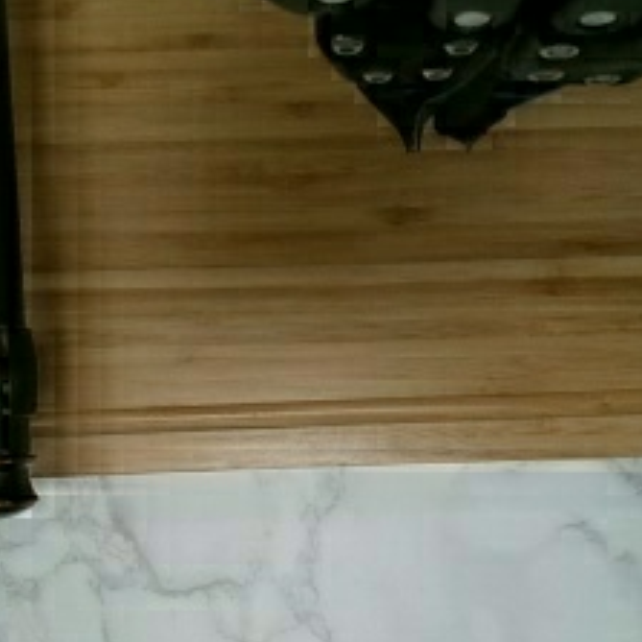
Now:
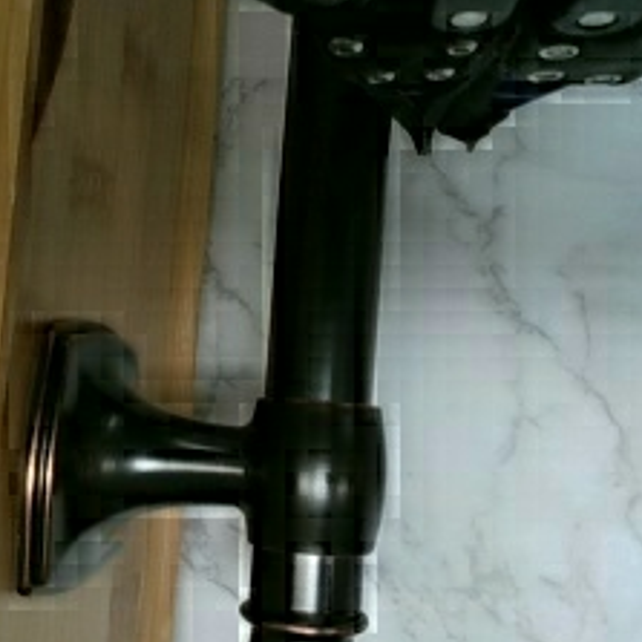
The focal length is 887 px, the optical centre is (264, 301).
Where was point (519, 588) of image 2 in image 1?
out of view
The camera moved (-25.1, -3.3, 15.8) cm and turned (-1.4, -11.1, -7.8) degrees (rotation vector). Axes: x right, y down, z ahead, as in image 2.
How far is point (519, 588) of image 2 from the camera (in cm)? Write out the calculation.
Same point in image 1: out of view, so can't triangulate
Estimated depth ≈ 23.1 cm
